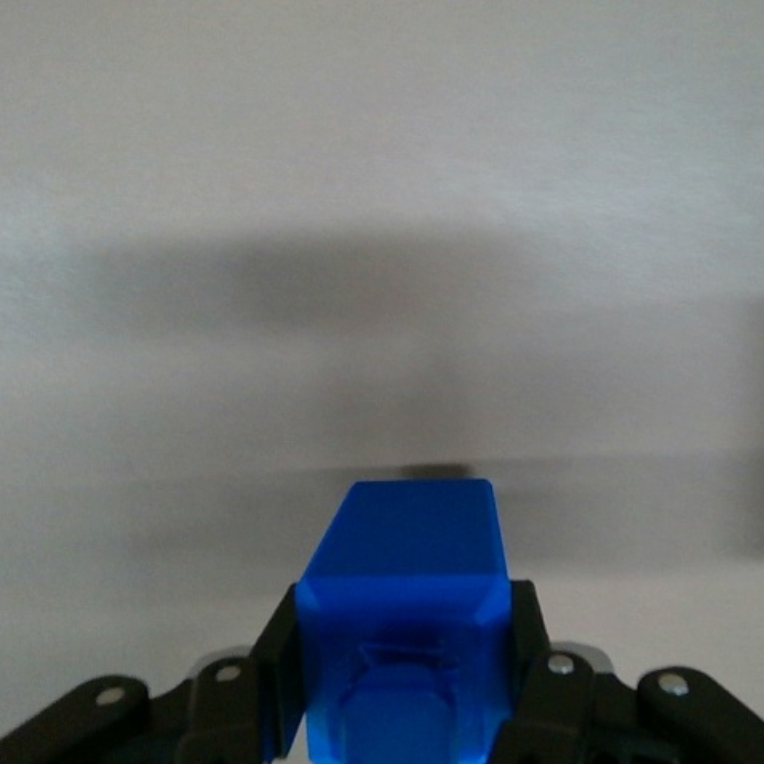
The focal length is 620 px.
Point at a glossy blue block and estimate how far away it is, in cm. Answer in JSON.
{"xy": [403, 595], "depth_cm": 12.3}
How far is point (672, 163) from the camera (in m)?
0.193
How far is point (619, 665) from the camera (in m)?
0.228
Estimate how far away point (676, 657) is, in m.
0.226
